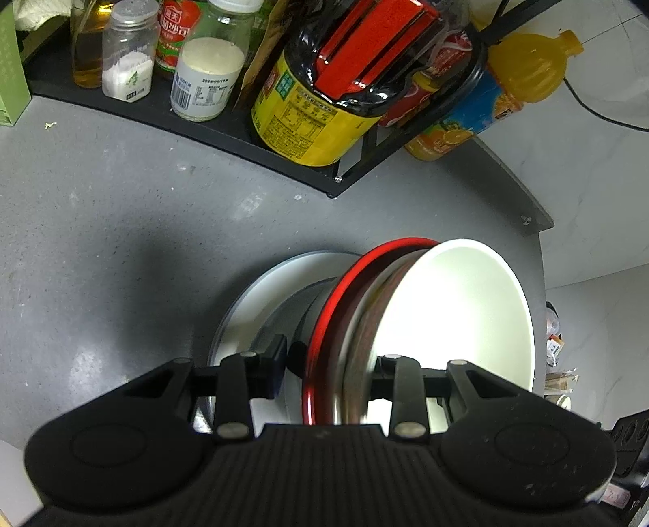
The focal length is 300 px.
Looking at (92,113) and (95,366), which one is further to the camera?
(92,113)

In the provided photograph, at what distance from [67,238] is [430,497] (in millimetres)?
251

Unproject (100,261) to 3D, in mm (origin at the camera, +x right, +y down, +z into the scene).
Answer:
(-161, -5, 177)

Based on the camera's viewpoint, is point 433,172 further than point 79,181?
Yes

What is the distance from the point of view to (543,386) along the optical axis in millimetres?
476

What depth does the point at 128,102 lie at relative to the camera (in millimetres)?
185

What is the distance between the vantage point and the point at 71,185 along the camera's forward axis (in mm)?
171

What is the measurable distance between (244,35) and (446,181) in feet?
1.131

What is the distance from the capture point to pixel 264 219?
251mm

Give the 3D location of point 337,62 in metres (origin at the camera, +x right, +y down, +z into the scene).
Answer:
(0.010, -0.129, 0.156)

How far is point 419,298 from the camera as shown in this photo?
0.627 ft

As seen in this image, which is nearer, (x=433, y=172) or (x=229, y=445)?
(x=229, y=445)

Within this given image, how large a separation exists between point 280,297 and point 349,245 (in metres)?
0.115

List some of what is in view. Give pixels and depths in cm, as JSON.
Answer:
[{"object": "white bowl", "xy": [454, 316], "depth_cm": 19.6}, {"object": "pale plate", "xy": [260, 296], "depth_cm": 18.8}, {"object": "yellow-labelled jug", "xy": [312, 118], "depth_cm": 19.8}, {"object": "red-rimmed dark bowl", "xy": [337, 300], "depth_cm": 12.9}, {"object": "black rack", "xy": [227, 134], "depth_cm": 22.3}]

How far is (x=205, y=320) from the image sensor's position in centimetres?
20.9

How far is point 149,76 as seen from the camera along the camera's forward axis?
7.35 inches

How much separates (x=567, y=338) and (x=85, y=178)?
135.2 centimetres

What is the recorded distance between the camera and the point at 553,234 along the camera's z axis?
0.616m
